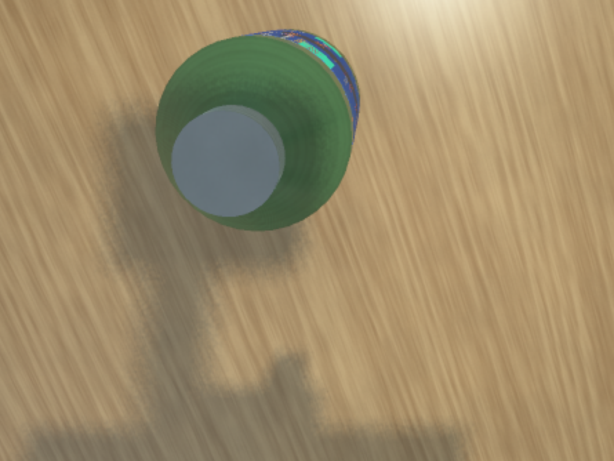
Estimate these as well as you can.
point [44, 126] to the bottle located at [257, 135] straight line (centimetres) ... 20.3
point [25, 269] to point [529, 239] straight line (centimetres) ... 25.8
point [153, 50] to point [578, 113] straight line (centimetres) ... 20.5
